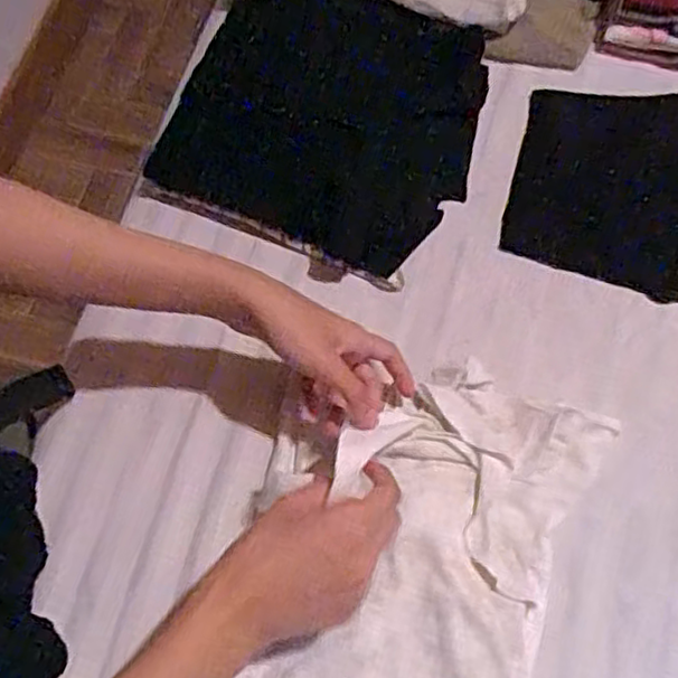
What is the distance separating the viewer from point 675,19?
632 millimetres

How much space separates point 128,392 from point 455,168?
32.8cm

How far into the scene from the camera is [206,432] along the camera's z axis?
0.555 m

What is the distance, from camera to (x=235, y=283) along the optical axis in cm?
44.5

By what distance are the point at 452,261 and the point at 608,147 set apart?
168 millimetres

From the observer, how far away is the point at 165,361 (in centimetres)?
57.5

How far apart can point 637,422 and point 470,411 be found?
0.126m

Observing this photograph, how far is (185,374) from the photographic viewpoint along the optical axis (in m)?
0.570

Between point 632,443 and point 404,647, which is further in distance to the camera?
point 632,443

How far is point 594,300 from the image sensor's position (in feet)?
1.916

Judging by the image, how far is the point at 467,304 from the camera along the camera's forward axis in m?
0.585

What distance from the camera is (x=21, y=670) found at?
0.452 metres

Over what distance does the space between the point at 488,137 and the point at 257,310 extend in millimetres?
304

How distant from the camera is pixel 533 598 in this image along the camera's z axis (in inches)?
19.43

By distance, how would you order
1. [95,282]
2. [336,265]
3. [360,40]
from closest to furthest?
[95,282] → [336,265] → [360,40]

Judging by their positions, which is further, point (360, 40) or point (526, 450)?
point (360, 40)

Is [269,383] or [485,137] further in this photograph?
[485,137]

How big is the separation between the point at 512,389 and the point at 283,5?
1.317 ft

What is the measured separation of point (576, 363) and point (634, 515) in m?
0.116

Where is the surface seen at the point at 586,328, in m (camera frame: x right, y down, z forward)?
(0.191, -0.009, 0.575)

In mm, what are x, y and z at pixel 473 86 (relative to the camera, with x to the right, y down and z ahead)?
(117, -219, 648)

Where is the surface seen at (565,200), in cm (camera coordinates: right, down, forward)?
(18.7, -11.4, 61.6)

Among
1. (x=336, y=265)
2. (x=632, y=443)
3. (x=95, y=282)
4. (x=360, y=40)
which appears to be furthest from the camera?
(x=360, y=40)
